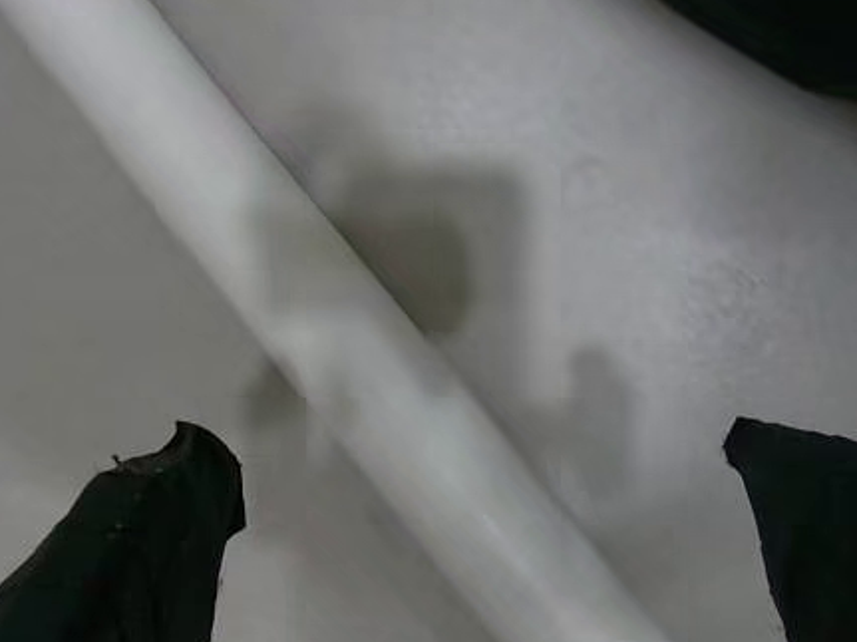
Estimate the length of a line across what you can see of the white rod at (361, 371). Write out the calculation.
Actual size ≈ 2.6 cm
Edge pixels: (311, 414), (415, 328)
Size in pixels = √((415 − 311)² + (414 − 328)²) = 135 px
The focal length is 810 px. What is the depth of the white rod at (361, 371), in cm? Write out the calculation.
Distance = focal length × actual size ÷ size in pixels = 810 × 2.6 ÷ 135 = 15.6 cm
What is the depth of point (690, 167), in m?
0.166
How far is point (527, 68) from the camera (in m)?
0.166
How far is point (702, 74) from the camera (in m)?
0.164
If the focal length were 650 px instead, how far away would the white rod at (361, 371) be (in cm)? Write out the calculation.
Distance = focal length × actual size ÷ size in pixels = 650 × 2.6 ÷ 135 = 12.5 cm
